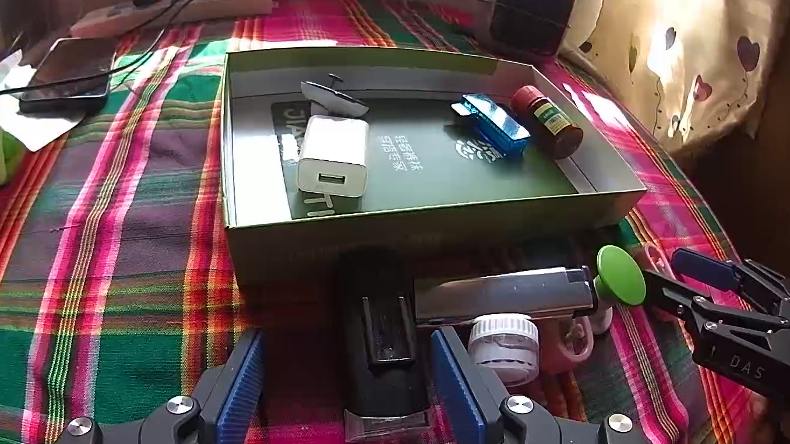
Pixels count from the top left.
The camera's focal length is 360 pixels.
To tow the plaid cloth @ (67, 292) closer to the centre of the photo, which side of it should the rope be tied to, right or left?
right
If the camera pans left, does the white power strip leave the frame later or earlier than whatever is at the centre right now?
later
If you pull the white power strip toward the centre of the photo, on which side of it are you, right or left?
right
